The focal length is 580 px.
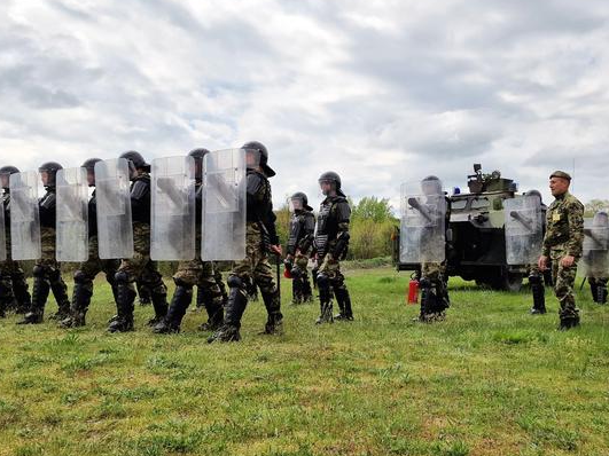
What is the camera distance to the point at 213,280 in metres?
7.67

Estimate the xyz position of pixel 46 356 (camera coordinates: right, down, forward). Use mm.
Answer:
(-2456, 1229, 5389)

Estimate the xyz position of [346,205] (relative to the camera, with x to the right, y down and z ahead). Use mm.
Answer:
(613, -328, 8604)

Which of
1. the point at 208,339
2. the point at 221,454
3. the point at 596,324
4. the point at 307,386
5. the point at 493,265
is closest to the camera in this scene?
the point at 221,454

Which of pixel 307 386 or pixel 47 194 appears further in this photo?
pixel 47 194

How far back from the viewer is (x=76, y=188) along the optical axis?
7663 mm

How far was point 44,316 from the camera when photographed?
29.2 feet

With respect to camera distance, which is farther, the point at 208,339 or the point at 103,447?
the point at 208,339

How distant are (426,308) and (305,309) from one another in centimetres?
258

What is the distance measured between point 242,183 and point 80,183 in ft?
8.46

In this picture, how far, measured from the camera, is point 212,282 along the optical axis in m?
7.63

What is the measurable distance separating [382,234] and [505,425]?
31975mm

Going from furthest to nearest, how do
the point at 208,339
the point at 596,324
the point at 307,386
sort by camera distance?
1. the point at 596,324
2. the point at 208,339
3. the point at 307,386

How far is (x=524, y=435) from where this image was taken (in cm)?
352

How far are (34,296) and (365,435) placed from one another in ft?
20.2

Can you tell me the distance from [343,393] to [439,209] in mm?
5195

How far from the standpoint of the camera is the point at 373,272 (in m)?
26.7

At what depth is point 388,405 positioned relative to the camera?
4000 millimetres

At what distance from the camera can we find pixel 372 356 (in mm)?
5673

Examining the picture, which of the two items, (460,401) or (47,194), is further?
(47,194)

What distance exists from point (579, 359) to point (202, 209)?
4.19 meters

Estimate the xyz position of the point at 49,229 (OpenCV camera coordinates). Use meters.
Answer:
(-3.69, 0.03, 8.19)

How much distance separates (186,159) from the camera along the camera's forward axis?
22.9ft
